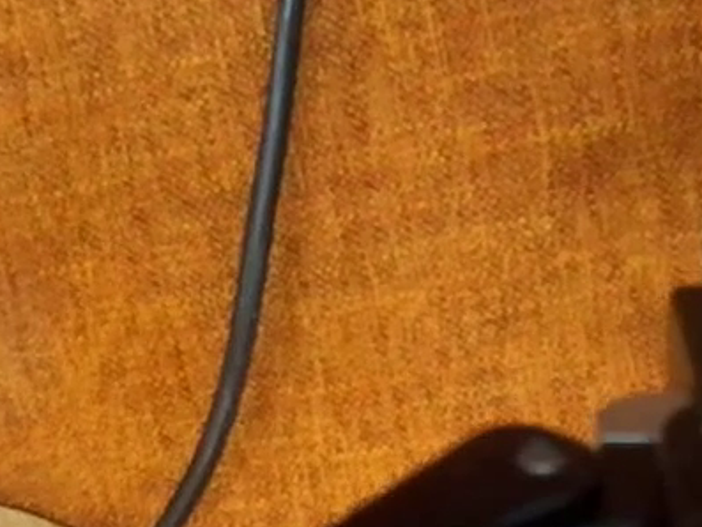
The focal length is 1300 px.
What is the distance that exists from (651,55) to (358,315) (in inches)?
3.43

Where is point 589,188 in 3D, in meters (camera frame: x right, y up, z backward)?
(0.052, 0.016, -0.277)

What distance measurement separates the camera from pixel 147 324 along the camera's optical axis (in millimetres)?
301

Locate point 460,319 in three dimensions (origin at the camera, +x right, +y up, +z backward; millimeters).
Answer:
(25, -12, -290)

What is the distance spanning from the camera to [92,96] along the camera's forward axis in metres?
0.290

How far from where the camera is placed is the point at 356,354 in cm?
29.7

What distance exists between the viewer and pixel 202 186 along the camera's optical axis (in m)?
0.290

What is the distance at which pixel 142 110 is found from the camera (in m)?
0.289

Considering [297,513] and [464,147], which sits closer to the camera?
[464,147]

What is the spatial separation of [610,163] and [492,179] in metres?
0.026

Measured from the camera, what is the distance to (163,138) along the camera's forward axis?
0.290 meters

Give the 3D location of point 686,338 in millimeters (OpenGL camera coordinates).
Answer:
(39, -9, -149)

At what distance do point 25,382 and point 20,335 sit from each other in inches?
0.45

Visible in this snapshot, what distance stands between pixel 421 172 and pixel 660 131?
5.2 centimetres

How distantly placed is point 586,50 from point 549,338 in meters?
0.065

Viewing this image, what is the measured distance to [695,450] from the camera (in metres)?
0.121

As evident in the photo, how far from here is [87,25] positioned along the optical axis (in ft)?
0.938

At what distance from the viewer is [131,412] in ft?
1.009

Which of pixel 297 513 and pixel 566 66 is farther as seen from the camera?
pixel 297 513

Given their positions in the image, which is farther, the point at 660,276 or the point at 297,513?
the point at 297,513

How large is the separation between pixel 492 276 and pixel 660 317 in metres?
0.038
